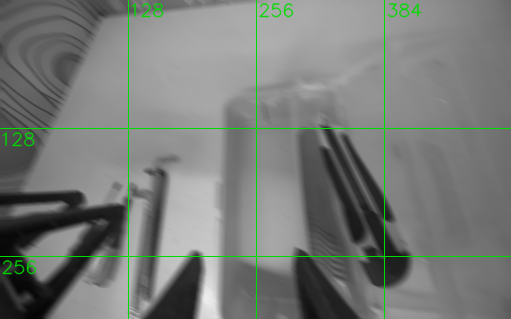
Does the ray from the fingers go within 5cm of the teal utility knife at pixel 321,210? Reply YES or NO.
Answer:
NO
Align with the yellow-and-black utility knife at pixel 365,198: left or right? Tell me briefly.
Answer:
Easy: right.
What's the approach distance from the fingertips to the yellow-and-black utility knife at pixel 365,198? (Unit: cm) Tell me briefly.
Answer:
Something like 7.3cm.
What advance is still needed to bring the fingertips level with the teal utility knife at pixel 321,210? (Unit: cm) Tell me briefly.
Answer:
Estimated 7.1cm.
